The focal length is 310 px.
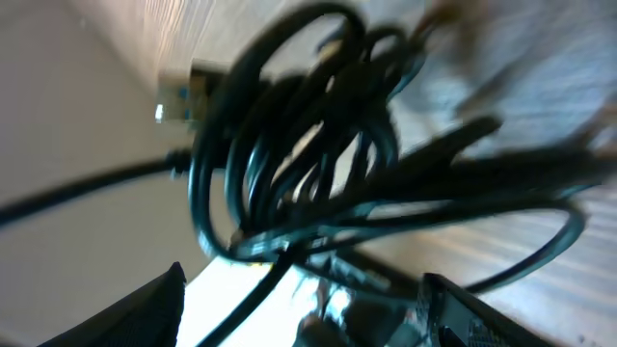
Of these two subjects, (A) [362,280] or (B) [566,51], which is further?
(A) [362,280]

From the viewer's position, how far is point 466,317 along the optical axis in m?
0.071

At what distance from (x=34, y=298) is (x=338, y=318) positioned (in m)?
0.689

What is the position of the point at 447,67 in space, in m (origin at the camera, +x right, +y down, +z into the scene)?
(0.055, -0.040, 0.120)

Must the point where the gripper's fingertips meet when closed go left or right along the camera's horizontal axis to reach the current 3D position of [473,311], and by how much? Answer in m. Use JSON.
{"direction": "right", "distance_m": 0.037}

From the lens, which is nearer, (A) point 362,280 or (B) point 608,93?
(B) point 608,93

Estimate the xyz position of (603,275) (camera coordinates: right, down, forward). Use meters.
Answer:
(0.138, 0.048, 0.144)

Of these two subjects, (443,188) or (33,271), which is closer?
(443,188)

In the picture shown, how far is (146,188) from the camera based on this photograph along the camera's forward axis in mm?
728

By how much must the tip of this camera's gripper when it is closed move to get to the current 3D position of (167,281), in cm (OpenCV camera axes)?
(-3.7, -0.6, -1.2)

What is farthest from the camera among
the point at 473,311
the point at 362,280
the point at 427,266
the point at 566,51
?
the point at 362,280

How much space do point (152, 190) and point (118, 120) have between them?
0.173 m

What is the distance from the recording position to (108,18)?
0.452m

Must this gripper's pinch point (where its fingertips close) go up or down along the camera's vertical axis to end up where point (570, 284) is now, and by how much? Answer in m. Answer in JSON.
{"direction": "down", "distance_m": 0.025}

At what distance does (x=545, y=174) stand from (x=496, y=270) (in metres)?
0.130

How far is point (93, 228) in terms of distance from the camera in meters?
0.693

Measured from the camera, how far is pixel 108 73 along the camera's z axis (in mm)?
677

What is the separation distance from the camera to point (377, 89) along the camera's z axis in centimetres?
9.9

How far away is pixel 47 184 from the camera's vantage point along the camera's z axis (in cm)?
65.1

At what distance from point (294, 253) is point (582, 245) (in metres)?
0.132

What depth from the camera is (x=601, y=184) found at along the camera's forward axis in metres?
0.111

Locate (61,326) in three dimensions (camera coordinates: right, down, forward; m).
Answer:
(-0.546, 0.343, 0.692)

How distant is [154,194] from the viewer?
29.03 inches

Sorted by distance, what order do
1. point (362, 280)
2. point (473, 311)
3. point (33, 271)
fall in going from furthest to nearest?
point (33, 271) → point (362, 280) → point (473, 311)

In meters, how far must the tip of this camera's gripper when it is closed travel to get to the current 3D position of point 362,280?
0.342

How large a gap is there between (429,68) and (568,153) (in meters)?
0.058

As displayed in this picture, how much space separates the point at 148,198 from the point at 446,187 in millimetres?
757
